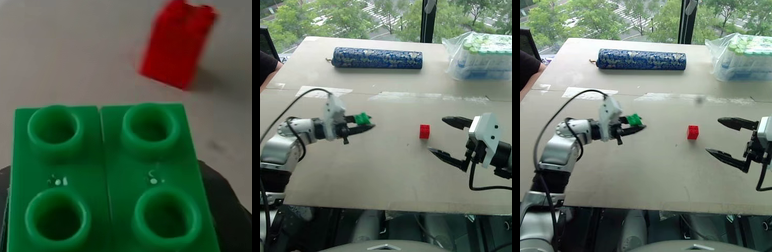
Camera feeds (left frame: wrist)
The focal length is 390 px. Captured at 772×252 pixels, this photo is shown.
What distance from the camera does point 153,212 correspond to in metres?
0.07

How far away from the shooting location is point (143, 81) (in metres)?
0.24

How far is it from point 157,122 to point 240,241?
26mm

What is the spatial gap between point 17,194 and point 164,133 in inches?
1.24

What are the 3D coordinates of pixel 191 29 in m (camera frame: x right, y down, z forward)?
(0.033, -0.051, 0.218)

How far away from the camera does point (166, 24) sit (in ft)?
0.72

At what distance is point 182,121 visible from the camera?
80 mm

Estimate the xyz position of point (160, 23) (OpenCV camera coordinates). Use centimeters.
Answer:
(1.8, -5.5, 22.0)

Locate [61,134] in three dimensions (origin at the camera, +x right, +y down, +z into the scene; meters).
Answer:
(-0.013, 0.002, 0.076)

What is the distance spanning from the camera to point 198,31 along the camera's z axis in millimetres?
217

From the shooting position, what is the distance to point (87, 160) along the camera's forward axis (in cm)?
7.1

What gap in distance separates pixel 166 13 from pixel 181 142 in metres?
0.16

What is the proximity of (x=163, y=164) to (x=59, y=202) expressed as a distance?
21 mm

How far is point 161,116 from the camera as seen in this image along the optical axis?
3.08 inches

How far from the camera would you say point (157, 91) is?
0.776 feet

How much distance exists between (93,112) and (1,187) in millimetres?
24

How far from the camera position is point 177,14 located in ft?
0.72

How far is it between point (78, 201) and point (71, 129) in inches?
0.67
